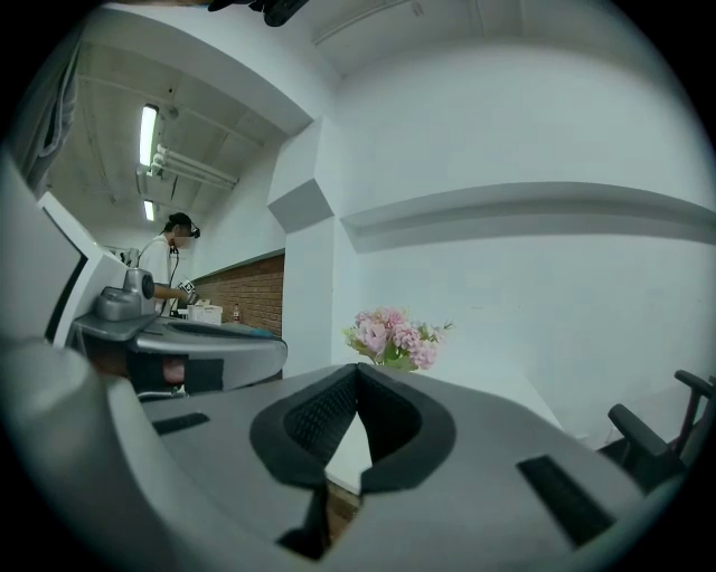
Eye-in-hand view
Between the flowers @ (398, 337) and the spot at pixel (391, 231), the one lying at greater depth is the spot at pixel (391, 231).
